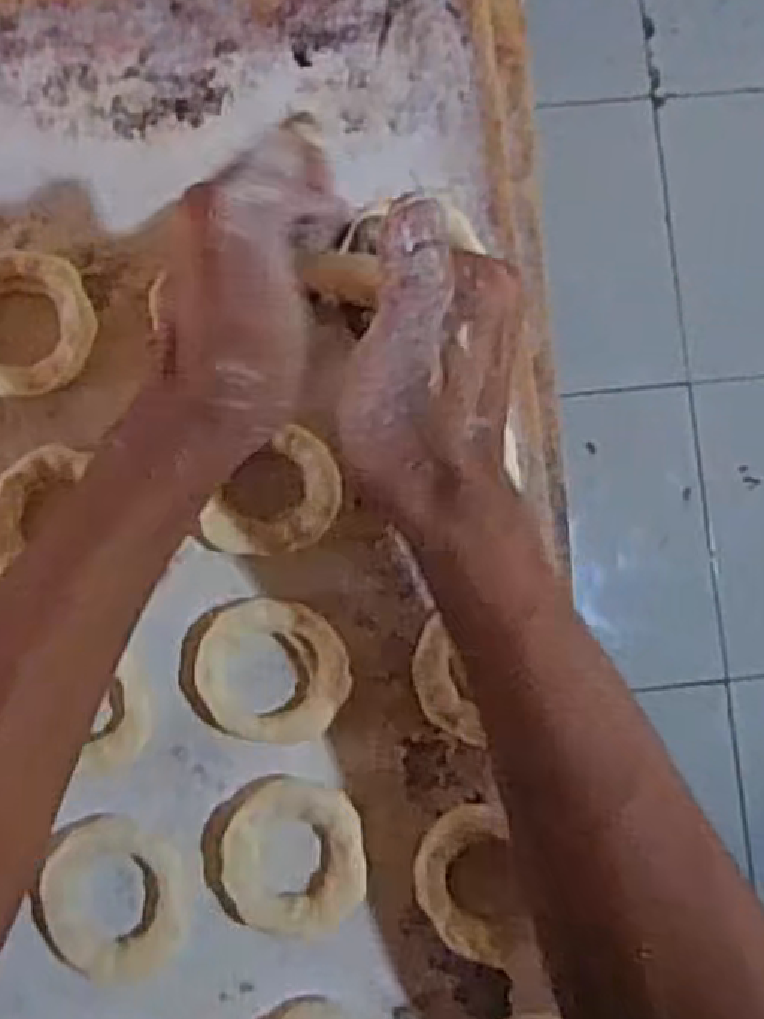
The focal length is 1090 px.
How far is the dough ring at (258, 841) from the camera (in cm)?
44.2
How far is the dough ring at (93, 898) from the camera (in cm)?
43.7
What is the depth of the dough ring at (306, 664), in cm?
44.8
